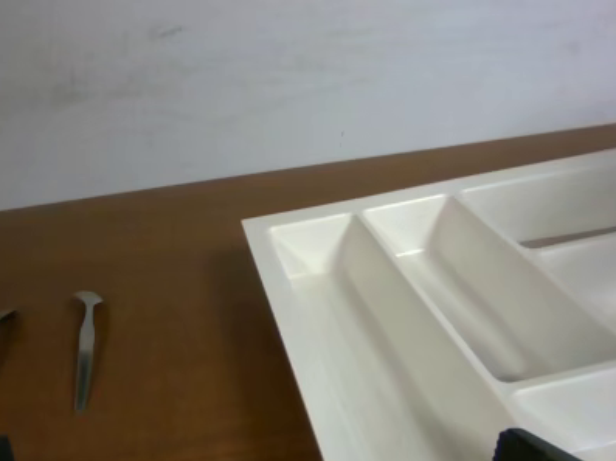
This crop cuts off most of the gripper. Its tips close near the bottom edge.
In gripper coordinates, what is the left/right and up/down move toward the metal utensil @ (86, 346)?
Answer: The sideways and vertical offset from the gripper's axis to the metal utensil @ (86, 346) is 13 cm to the left and 14 cm down.
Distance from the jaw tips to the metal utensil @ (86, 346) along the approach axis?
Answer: The forward distance from the fingertips along the tool axis to the metal utensil @ (86, 346) is 25 cm.
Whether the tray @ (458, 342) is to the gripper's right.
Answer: yes
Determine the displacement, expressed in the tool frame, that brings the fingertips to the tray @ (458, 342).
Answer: Using the gripper's own axes, the move from the fingertips to the tray @ (458, 342) is 11 cm to the right, 8 cm down and 16 cm forward.
